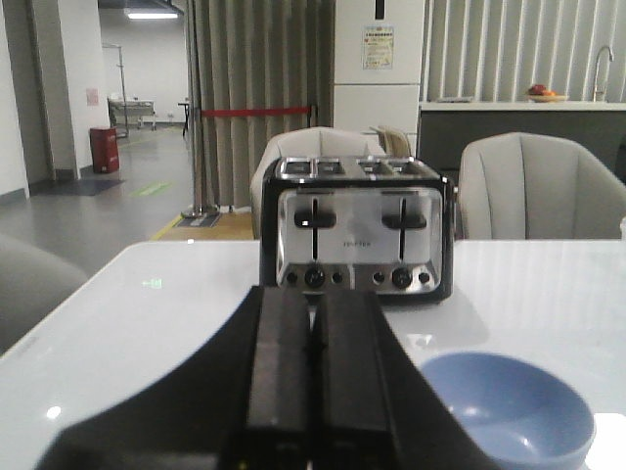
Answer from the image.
How far back is the spot at <560, 204> relative to the spot at <42, 443>, as seen by the camera, in cm? Round it. 99
What distance separates the spot at <270, 195> from the camera, in cm? Round it. 62
How far away does the spot at <246, 283> sit from the point where this was shot, in cm? Round it. 75
The spot at <461, 176> vs the spot at <147, 329>: is the first one farther from the camera? Return a boolean. True
